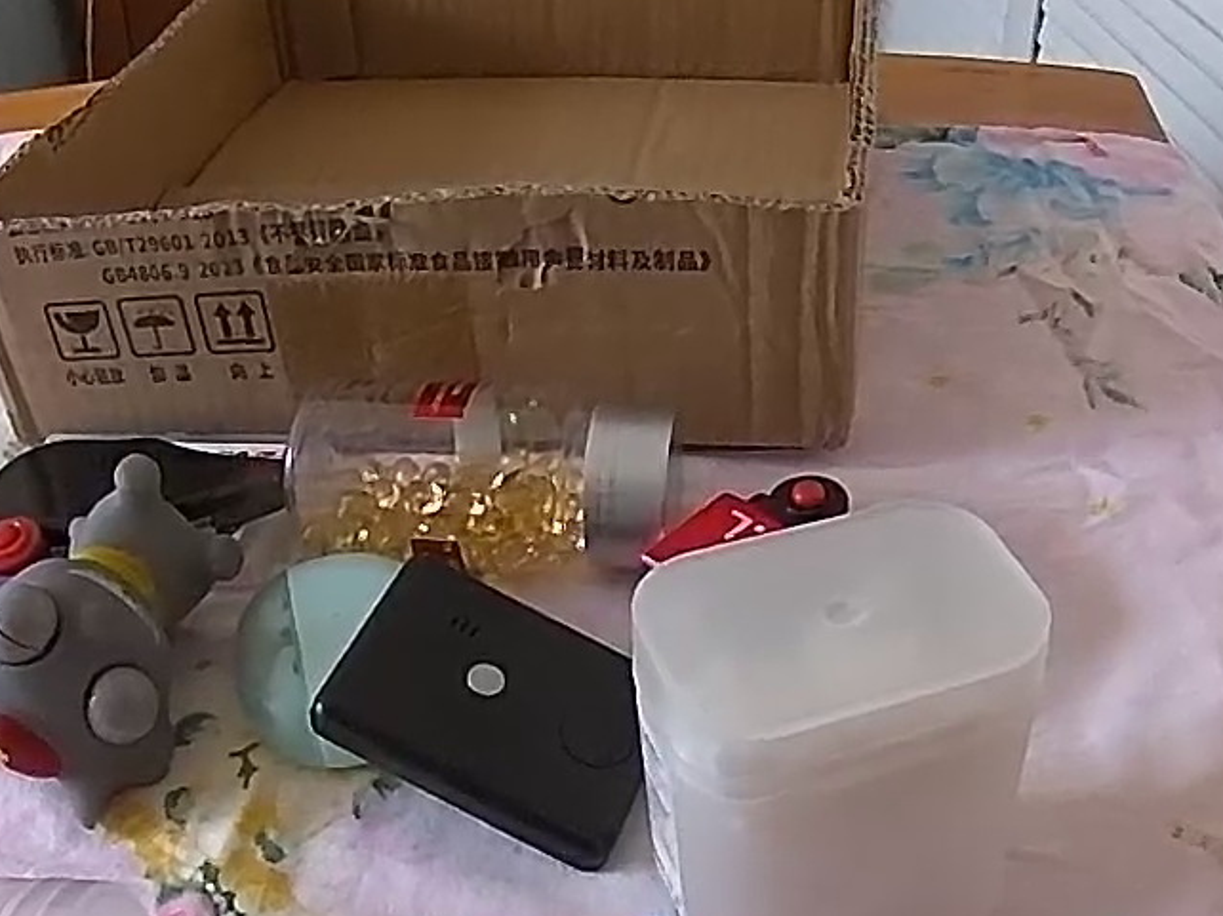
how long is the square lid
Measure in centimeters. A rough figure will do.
7
